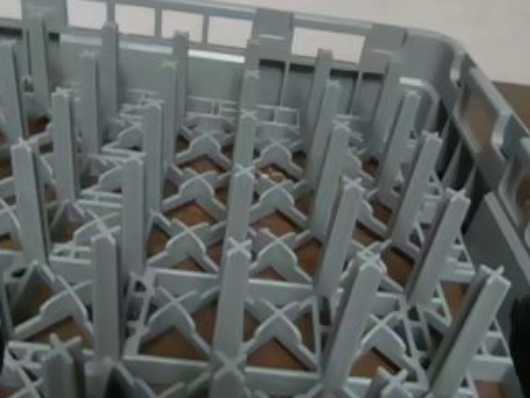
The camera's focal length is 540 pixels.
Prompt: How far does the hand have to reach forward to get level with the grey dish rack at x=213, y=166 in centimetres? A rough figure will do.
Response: About 28 cm

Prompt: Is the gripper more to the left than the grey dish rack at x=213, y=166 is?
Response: No

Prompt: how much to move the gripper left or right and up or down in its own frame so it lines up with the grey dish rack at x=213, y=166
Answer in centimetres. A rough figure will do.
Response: Left: 3 cm, then down: 13 cm

